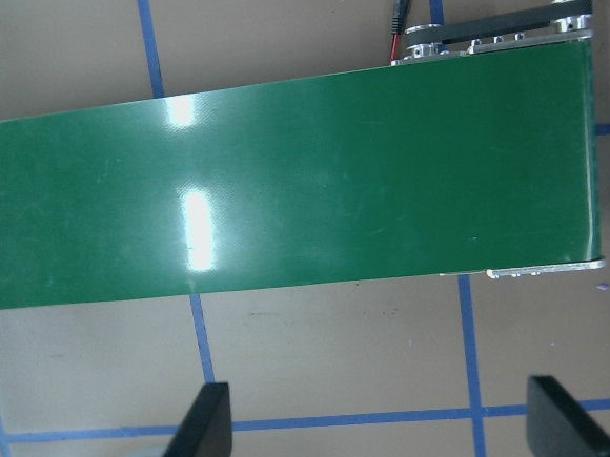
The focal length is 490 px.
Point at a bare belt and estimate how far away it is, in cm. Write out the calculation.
Position in the image: (316, 187)
Edges: (288, 81), (304, 284)
Span in the image = √((304 - 288)² + (284 - 81)²) = 204 px
True span ≈ 14.6 cm
Depth = focal length × true span / span in the image = 490 × 14.6 / 204 = 35.1 cm
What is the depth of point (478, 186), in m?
0.335
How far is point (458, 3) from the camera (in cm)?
38.1
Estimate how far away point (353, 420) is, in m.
0.450
